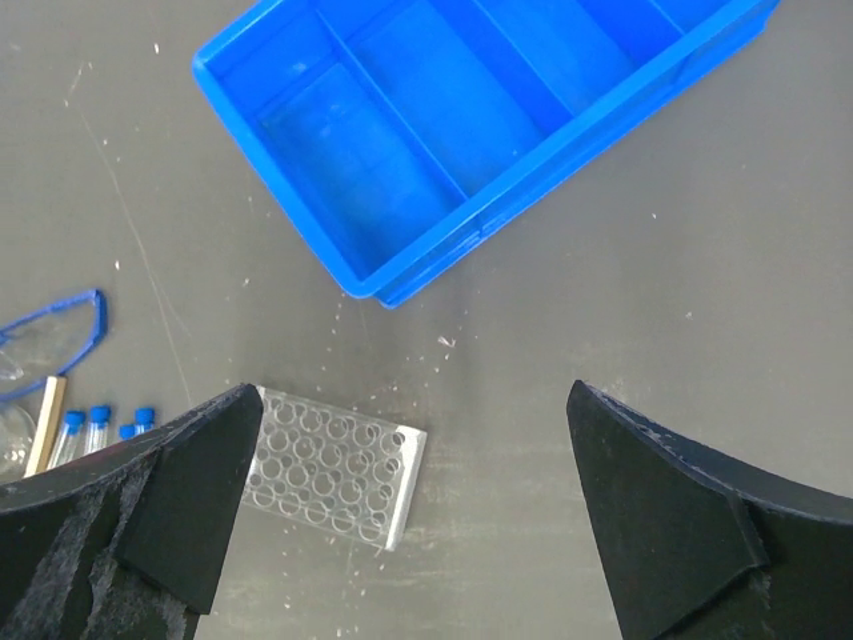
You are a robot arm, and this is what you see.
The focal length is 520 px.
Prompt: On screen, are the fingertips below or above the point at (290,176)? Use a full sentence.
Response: In the shot, the fingertips are below the point at (290,176).

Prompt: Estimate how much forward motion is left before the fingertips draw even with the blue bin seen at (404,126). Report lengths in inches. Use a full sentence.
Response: The approach-axis offset between the TCP and the blue bin seen at (404,126) is 9.3 inches.

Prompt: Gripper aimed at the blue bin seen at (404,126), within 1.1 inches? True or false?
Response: false

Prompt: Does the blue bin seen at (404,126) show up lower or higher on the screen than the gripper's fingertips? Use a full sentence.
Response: The blue bin seen at (404,126) is higher in the image.

